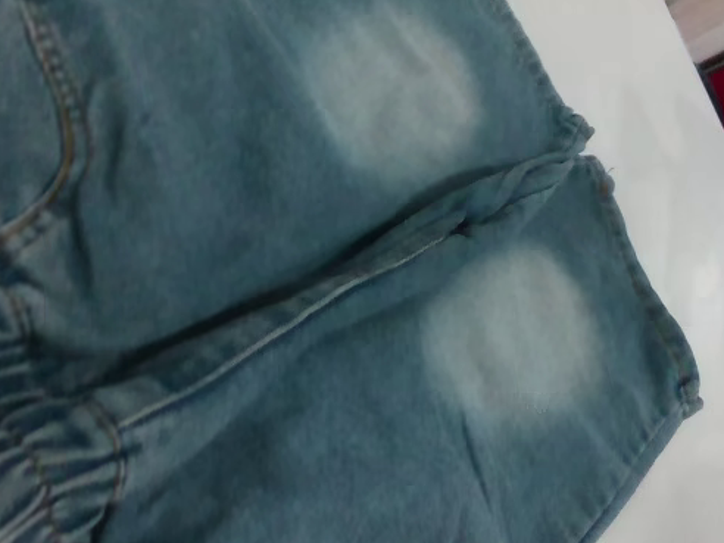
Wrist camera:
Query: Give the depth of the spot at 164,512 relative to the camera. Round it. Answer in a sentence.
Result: The camera sees the spot at 164,512 at a depth of 12 inches.
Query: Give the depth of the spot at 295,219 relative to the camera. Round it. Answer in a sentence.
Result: The camera sees the spot at 295,219 at a depth of 15 inches.
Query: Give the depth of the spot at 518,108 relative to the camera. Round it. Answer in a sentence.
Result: The camera sees the spot at 518,108 at a depth of 23 inches.
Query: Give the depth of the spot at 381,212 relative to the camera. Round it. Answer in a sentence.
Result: The camera sees the spot at 381,212 at a depth of 17 inches.
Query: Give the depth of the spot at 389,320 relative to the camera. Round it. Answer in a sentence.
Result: The camera sees the spot at 389,320 at a depth of 16 inches.
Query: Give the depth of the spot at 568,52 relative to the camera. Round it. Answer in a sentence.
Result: The camera sees the spot at 568,52 at a depth of 27 inches.
